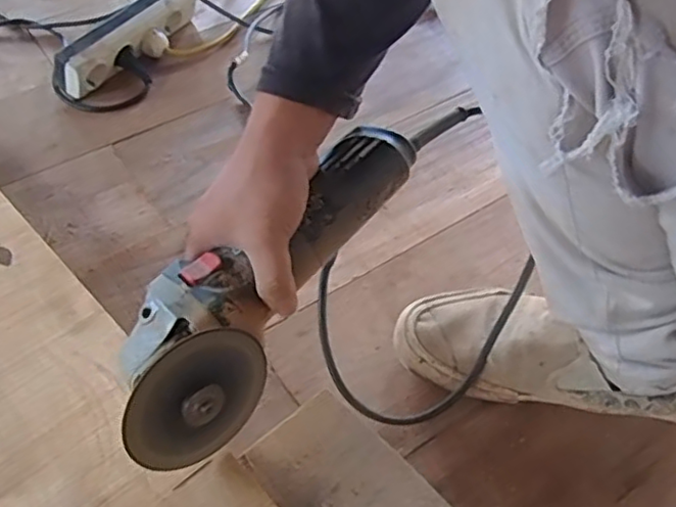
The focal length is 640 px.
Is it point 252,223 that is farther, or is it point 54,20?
point 54,20

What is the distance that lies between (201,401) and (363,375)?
20.5cm

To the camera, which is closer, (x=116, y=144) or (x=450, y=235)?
(x=450, y=235)

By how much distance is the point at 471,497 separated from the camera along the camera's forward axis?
488 mm

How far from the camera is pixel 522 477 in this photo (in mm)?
498

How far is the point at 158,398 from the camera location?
0.374 meters

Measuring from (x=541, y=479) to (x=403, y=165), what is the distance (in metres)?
0.267

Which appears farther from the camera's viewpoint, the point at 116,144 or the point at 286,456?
the point at 116,144

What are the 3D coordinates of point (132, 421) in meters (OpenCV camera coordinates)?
(-0.120, 0.098, 0.370)

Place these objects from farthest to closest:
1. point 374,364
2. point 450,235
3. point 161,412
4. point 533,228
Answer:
point 450,235 > point 374,364 > point 533,228 > point 161,412

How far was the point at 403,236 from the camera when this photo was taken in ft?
2.222

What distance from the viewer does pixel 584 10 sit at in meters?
0.271

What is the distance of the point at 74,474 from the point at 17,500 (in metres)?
0.037

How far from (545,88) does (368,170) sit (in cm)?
17.5

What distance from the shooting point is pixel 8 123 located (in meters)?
0.814

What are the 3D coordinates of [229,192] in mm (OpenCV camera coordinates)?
(-73, -41, 426)

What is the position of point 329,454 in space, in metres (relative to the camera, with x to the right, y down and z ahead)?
(-0.006, 0.140, 0.445)

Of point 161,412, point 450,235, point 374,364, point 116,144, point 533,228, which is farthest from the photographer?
point 116,144

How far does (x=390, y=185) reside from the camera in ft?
1.550

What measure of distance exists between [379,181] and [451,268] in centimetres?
21.4

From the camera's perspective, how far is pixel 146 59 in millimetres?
875

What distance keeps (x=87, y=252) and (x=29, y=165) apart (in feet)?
0.580

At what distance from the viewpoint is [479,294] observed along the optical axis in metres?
0.582
